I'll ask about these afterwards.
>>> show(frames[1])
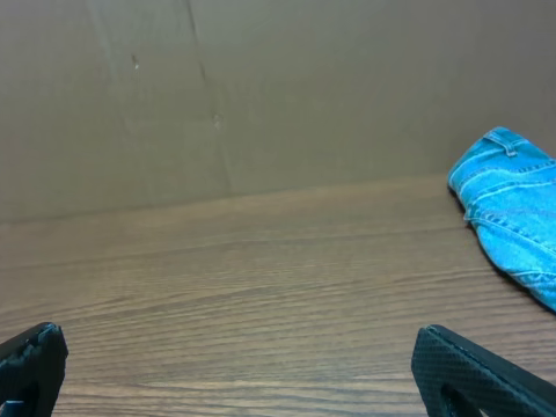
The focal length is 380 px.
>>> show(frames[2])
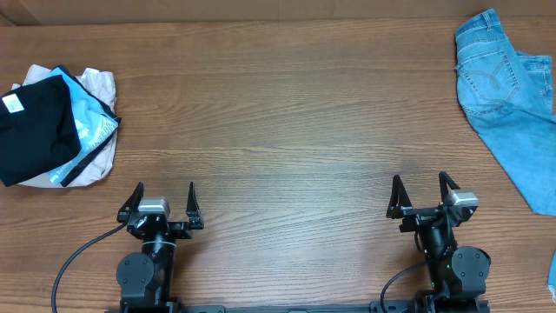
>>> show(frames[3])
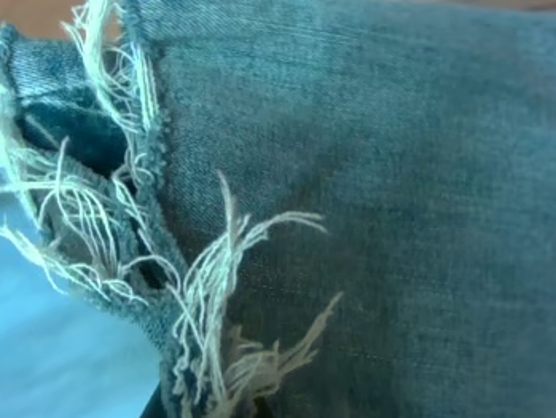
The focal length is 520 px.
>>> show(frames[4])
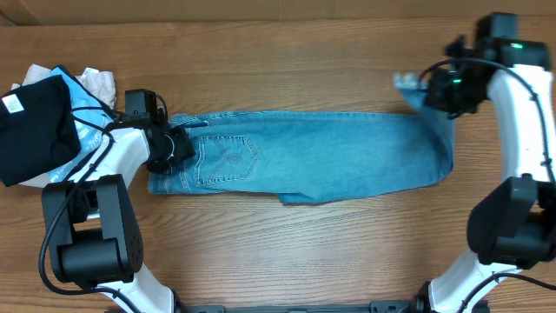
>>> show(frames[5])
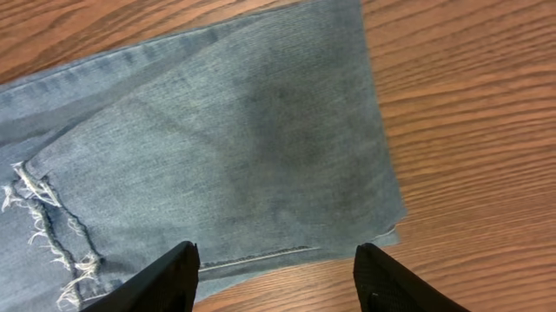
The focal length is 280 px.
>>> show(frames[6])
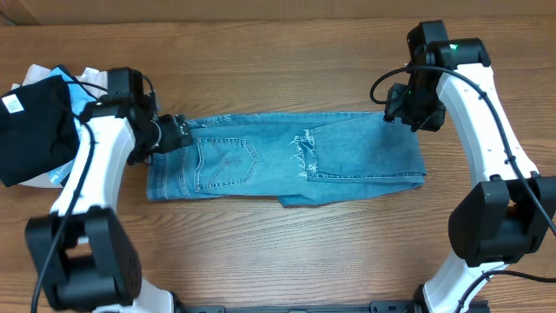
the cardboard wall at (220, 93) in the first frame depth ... 0.567 m
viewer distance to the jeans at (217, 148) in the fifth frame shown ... 0.230 m
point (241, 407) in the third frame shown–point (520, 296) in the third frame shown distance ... 0.178 m
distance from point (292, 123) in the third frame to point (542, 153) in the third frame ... 0.096 m
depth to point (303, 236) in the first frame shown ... 0.500 m
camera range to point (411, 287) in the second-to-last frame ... 0.062 m
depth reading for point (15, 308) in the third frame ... 0.271 m
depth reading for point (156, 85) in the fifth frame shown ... 0.215 m
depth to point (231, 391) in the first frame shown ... 0.299 m
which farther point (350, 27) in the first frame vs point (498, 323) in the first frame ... point (350, 27) in the first frame
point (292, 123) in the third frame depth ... 0.207 m
